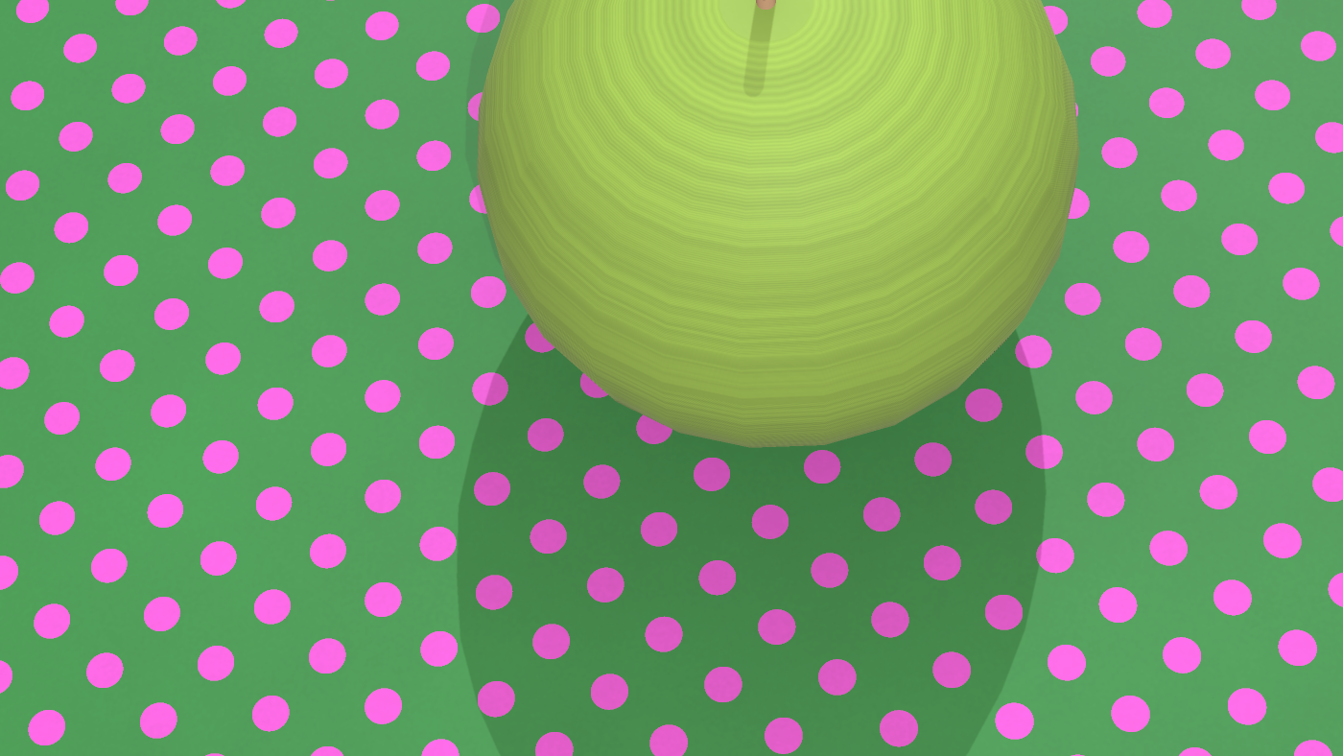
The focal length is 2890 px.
So how much further back is pixel (81, 72) than pixel (1039, 178), then? A rough figure will do.

Approx. 8 centimetres.

From where this photo was taken, how far away is pixel (855, 272)? A rough figure will do.

Approx. 36 centimetres.

Between pixel (646, 114) and pixel (1094, 140), which is at greater depth?

Pixel (1094, 140).

Less than 30 centimetres between the lens and pixel (586, 228)?

Nope.

Could you check if pixel (834, 156) is closer to the camera than 20 centimetres?

Nope.

Compute the norm of the vector from pixel (646, 114) to pixel (855, 272). A rough figure will do.

Approx. 3 centimetres.

